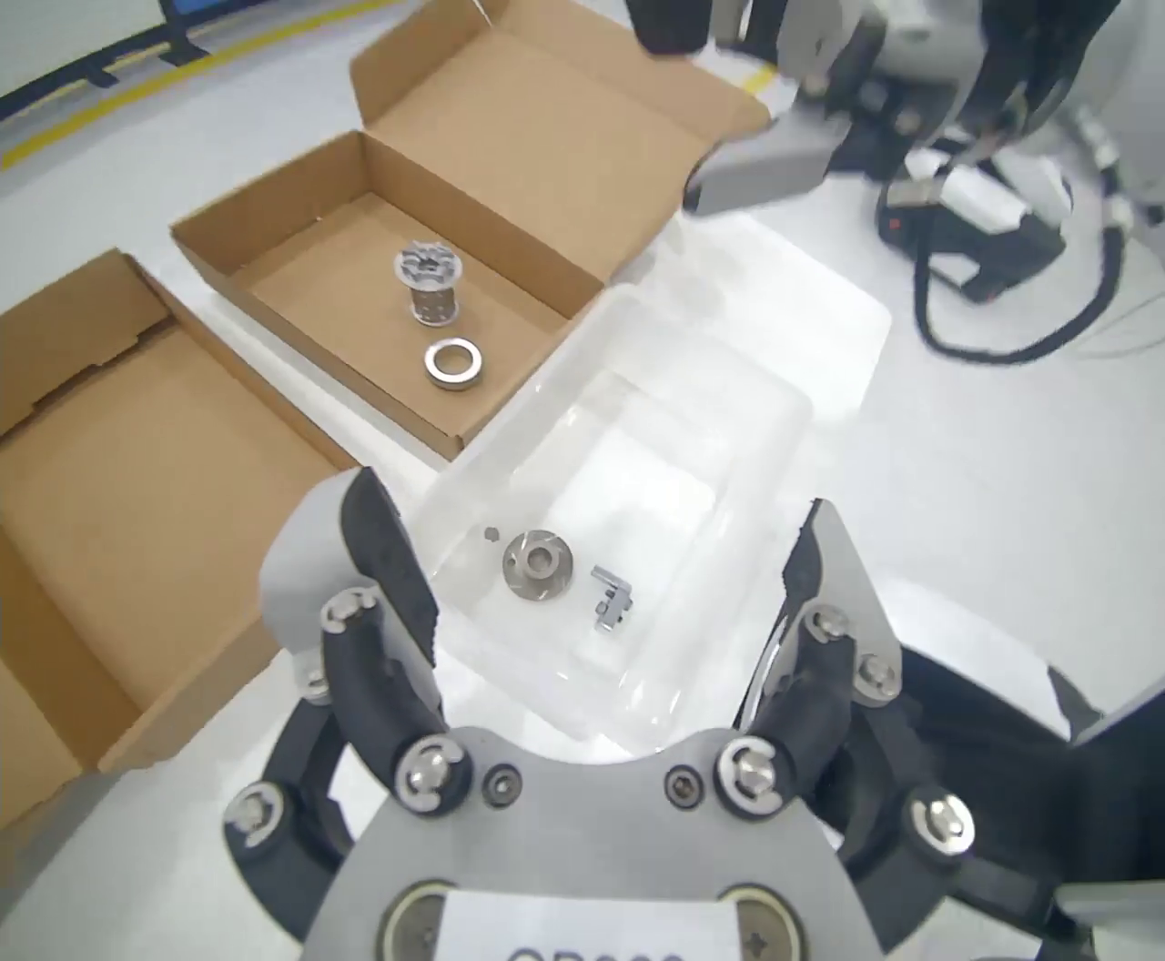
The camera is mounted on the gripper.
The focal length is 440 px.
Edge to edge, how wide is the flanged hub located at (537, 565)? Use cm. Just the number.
5.6
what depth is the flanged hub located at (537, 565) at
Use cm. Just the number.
34.5
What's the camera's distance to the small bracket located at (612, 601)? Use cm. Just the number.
34.8
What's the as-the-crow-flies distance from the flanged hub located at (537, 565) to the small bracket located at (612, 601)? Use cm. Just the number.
6.7
